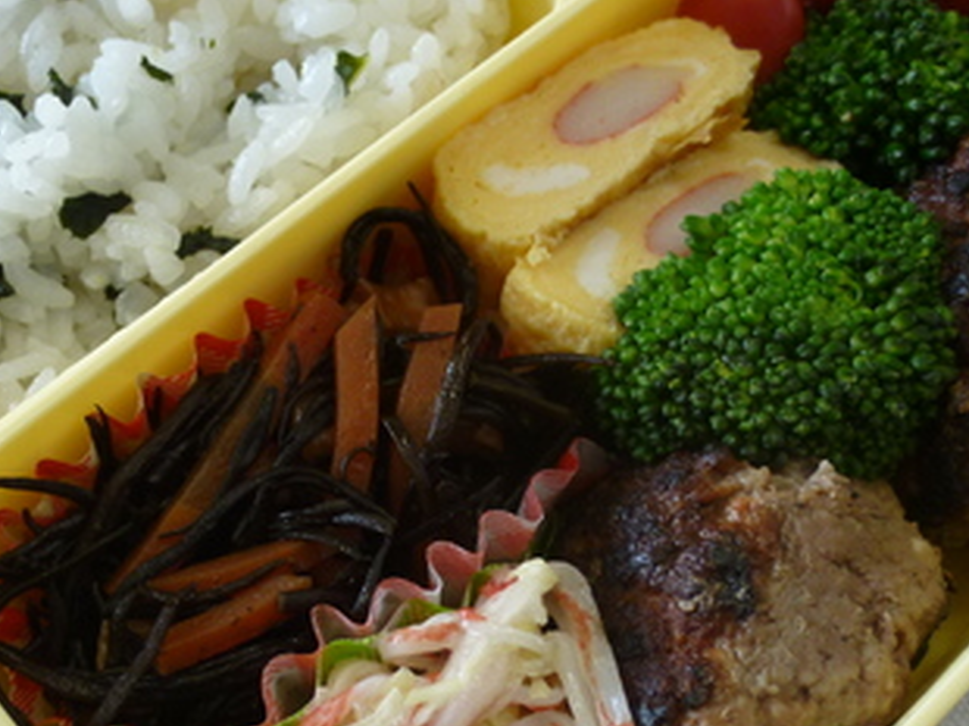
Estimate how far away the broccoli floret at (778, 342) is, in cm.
18.2
